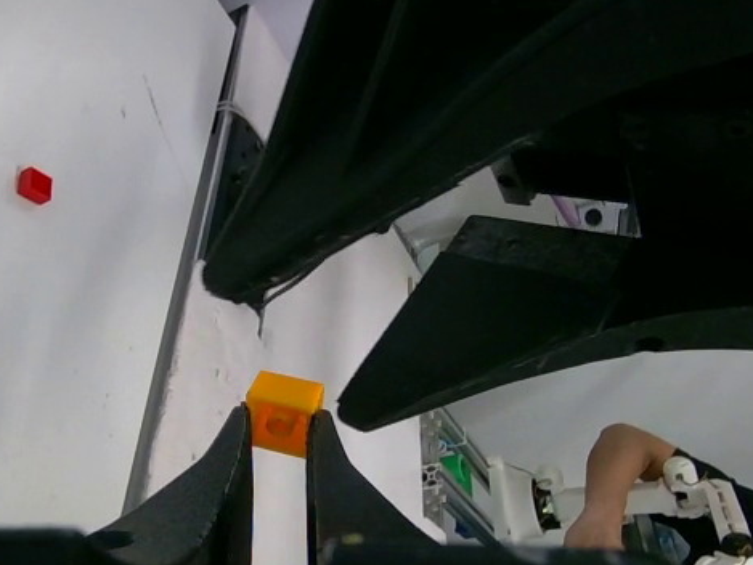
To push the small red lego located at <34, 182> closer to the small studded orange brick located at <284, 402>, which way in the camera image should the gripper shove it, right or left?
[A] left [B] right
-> [B]
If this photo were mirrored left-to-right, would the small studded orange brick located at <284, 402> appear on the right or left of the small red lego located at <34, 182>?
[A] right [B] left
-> [B]
